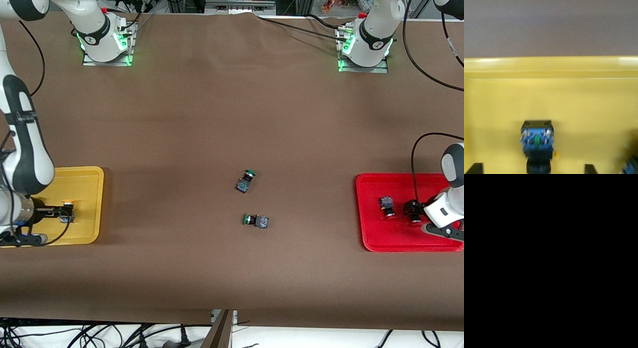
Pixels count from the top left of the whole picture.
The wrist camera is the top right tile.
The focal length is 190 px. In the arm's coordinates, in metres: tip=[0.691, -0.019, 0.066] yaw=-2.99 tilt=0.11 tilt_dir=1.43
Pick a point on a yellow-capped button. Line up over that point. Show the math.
Yellow-capped button: pixel (538, 154)
Spot straight below the gripper: (538, 149)
Error right in the image ≈ 0.000 m
Error up in the image ≈ -0.006 m
Image right, in the arm's axes = (cos(yaw), sin(yaw)) = (cos(-2.99), sin(-2.99)) = (-0.989, -0.151)
Image up, in the arm's axes = (-sin(yaw), cos(yaw)) = (0.151, -0.989)
Move = error right × image right + error up × image up = 0.000 × (-0.989, -0.151) + (-0.006) × (0.151, -0.989) = (-0.001, 0.006) m
New position = tip + move = (0.691, -0.019) + (-0.001, 0.006) = (0.690, -0.013) m
Distance to move = √((-0.001)² + 0.006²) = 0.006 m
Lined up before the move (within 0.02 m)? 0.006 < 0.02, so yes
